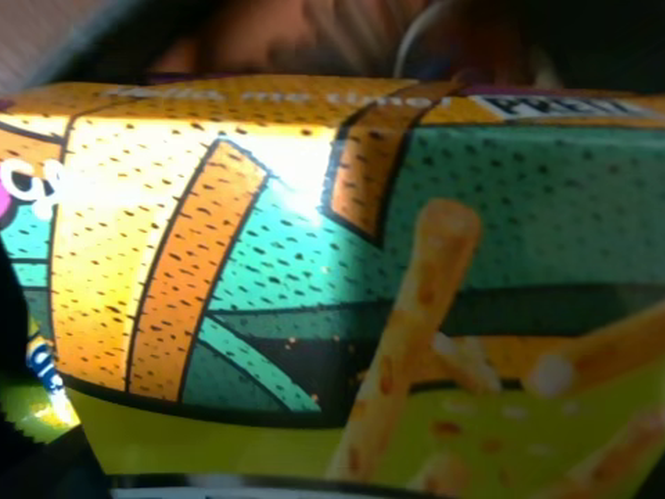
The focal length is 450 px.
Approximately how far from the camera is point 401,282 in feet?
0.158

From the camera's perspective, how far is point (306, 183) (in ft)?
0.147

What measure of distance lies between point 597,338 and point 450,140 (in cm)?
2.8

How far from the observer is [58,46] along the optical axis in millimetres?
121

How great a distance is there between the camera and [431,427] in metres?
0.056

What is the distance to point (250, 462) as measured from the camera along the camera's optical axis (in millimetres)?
61

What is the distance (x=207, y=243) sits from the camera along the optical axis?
0.158 feet

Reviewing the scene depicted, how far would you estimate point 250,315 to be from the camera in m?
0.051

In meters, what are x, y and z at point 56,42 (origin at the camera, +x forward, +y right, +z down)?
(0.120, -0.074, -0.056)

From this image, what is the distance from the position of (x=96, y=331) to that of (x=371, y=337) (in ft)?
0.110

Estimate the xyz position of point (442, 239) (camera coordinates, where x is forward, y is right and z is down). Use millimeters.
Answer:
(46, 11, -1)

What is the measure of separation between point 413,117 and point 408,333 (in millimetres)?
23

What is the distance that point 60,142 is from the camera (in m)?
0.046

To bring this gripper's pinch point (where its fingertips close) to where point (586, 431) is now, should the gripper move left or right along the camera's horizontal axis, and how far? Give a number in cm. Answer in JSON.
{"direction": "right", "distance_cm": 3.1}

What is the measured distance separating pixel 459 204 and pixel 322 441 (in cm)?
3.5

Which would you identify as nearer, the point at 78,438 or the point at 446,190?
the point at 446,190

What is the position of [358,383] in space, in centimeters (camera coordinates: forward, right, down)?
(5.4, 0.3, 1.6)

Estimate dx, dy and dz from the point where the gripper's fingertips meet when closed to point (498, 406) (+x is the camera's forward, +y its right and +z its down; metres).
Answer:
(-0.041, 0.020, -0.015)

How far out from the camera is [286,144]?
0.043 metres

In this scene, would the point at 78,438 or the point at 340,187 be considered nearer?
the point at 340,187

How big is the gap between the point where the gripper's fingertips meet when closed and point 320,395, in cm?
4.3

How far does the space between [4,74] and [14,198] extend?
0.098 m
